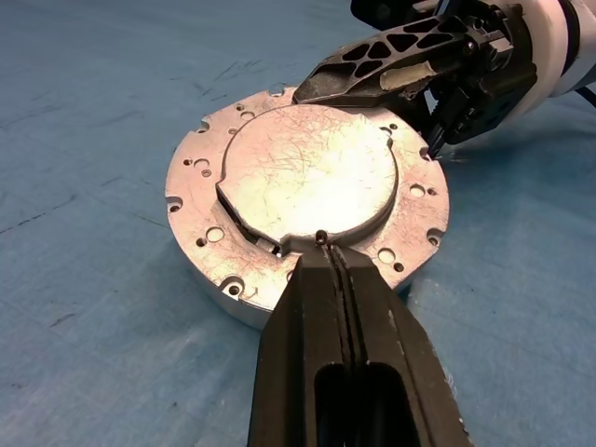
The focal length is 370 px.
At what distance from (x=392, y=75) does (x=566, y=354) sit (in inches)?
4.51

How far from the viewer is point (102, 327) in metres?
0.12

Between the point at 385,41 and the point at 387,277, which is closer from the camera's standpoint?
the point at 387,277

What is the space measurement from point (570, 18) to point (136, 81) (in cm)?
24.9

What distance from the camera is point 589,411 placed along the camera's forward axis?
11.1cm

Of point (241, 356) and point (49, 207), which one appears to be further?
point (49, 207)

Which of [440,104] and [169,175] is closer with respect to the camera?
[169,175]

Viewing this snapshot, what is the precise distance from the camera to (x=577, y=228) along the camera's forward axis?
0.546 feet

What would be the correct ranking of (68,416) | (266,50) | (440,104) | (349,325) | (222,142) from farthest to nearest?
(266,50) → (440,104) → (222,142) → (68,416) → (349,325)

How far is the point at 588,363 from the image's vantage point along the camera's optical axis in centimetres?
12.2

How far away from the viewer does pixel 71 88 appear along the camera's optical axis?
0.24 m

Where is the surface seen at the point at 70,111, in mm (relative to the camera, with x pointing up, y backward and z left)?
(72, -222, 140)

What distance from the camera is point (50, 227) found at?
0.15 meters

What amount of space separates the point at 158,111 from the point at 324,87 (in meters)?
0.14

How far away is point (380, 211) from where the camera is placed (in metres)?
0.11

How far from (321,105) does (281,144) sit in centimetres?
2.4

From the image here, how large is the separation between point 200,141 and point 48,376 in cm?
8.8

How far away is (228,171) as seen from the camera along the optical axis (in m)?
0.12

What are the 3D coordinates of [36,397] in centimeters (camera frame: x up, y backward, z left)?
(-4.9, -10.4, 7.5)

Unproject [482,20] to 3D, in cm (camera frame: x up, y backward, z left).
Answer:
(8.1, -14.1, -7.3)

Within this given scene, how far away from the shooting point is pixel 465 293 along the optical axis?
13.8 centimetres

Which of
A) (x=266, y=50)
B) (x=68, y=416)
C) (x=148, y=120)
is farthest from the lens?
(x=266, y=50)

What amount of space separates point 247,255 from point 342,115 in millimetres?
61
